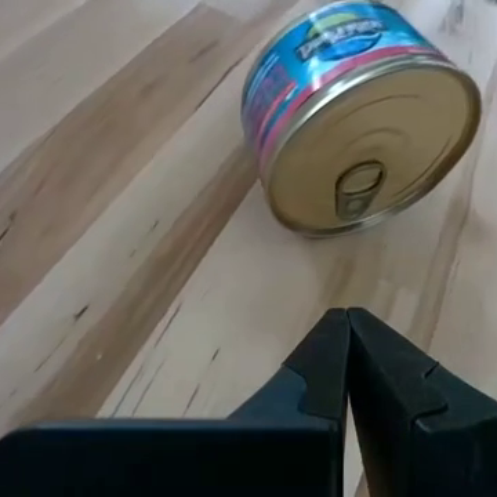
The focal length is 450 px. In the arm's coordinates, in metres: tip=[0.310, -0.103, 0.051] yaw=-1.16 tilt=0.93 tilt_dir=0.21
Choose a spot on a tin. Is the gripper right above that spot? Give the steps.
Tin: at (355, 111)
Where the gripper would land: (293, 394)
Offset right in the image ≈ 0.002 m
Offset up in the image ≈ 0.068 m
Image right, in the arm's axes = (cos(yaw), sin(yaw)) = (cos(-1.16), sin(-1.16)) = (0.399, -0.917)
Image up, in the arm's axes = (-sin(yaw), cos(yaw)) = (0.917, 0.399)
Move = offset right × image right + offset up × image up = 0.002 × (0.399, -0.917) + 0.068 × (0.917, 0.399) = (0.063, 0.025) m
Goal = tip + move = (0.310, -0.103) + (0.063, 0.025) = (0.373, -0.078) m
Length of the move = √(0.063² + 0.025²) = 0.068 m
Lined up (within 0.02 m)? 0.068 ≥ 0.02, so no
